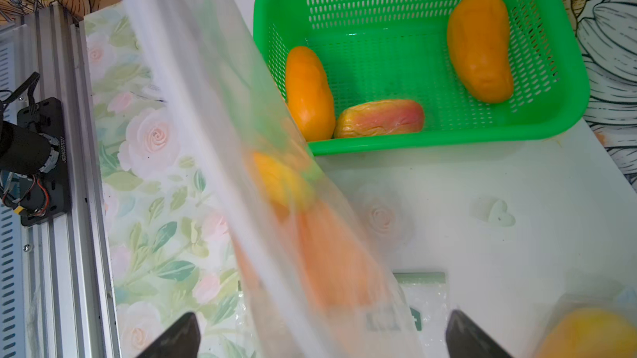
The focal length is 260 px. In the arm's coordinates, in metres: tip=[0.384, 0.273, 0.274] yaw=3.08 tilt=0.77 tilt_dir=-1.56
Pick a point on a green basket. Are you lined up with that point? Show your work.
Green basket: at (366, 7)
Going straight down, the gripper lands at: (337, 278)
Gap right in the image ≈ 0.050 m
Gap up in the image ≈ 0.366 m
Image right, in the arm's axes = (cos(yaw), sin(yaw)) = (cos(3.08), sin(3.08)) = (-0.998, 0.062)
Image up, in the arm's axes = (-sin(yaw), cos(yaw)) = (-0.062, -0.998)
Move = gap right × image right + gap up × image up = 0.050 × (-0.998, 0.062) + 0.366 × (-0.062, -0.998) = (-0.073, -0.362) m
New position = tip + move = (0.384, 0.273) + (-0.073, -0.362) = (0.311, -0.089) m
Distance to move = √((-0.073)² + (-0.362)²) = 0.369 m
Lined up (within 0.02 m)? 0.369 ≥ 0.02, so no
